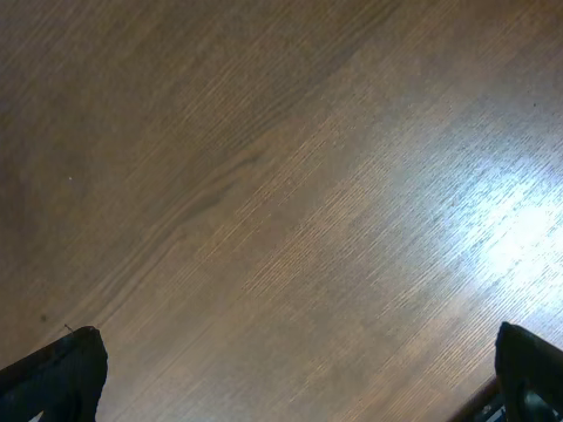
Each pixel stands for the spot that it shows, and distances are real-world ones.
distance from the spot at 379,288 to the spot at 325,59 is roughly 8.2 inches
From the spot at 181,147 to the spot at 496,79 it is 10.9 inches.
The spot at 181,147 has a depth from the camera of 12.8 inches.
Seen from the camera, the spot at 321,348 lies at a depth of 14.0 inches.
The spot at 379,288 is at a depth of 13.7 inches.
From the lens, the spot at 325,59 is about 12.5 inches away.
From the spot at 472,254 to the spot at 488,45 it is 7.2 inches.
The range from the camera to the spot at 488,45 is 12.5 inches.
